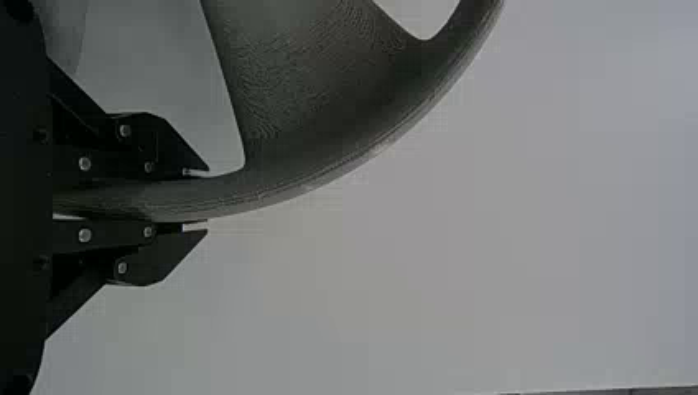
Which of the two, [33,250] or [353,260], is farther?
[353,260]

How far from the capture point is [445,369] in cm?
26.9

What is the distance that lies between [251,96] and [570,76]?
0.229 m

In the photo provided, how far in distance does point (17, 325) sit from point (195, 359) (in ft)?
0.601

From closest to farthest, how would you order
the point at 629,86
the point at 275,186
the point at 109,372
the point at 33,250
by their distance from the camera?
1. the point at 33,250
2. the point at 275,186
3. the point at 109,372
4. the point at 629,86

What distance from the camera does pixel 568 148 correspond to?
0.259m

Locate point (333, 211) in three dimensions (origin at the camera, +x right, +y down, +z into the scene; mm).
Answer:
(-11, 7, 234)

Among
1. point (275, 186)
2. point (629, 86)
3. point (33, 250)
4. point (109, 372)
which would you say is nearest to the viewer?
point (33, 250)

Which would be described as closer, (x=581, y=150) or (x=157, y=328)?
(x=157, y=328)

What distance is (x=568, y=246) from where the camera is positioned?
271 mm

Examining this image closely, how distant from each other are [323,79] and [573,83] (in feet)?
0.666

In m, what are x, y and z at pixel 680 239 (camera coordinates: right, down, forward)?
(0.272, 0.032, 0.290)

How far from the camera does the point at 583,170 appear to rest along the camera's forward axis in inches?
10.38

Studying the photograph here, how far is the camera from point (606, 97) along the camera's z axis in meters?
0.259

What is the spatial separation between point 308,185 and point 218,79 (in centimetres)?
12.5

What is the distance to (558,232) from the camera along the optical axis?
0.268 m

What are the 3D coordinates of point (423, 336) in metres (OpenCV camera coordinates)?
(0.054, 0.100, 0.261)

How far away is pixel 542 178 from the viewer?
0.848 ft

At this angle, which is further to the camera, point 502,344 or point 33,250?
point 502,344

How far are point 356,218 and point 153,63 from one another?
0.151 meters

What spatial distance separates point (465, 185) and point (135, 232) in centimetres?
20.4

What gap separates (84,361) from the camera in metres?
0.219

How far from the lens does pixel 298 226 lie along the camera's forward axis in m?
0.231
